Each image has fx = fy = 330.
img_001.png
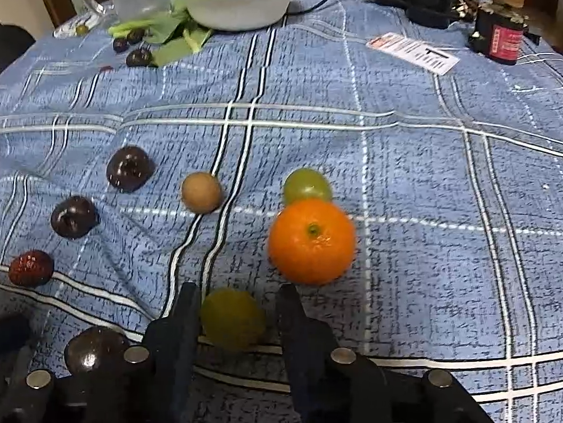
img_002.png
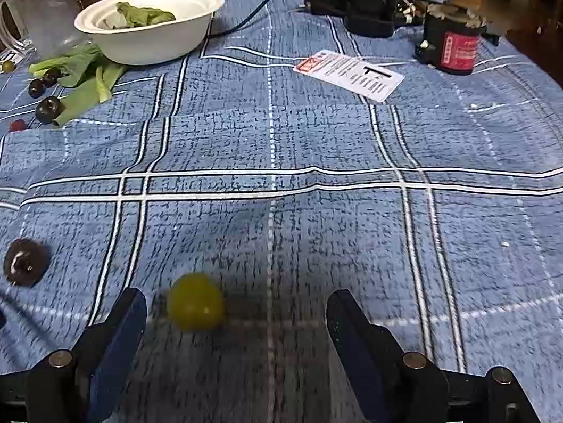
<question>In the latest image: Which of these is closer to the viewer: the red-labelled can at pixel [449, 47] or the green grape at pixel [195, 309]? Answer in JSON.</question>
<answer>{"estimate": "green grape"}</answer>
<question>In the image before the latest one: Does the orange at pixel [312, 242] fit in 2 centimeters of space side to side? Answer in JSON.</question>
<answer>{"estimate": false}</answer>
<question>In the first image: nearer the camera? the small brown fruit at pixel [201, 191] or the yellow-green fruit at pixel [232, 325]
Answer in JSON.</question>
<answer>{"estimate": "yellow-green fruit"}</answer>
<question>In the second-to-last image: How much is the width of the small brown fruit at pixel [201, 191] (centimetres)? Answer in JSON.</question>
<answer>{"estimate_cm": 2.2}</answer>
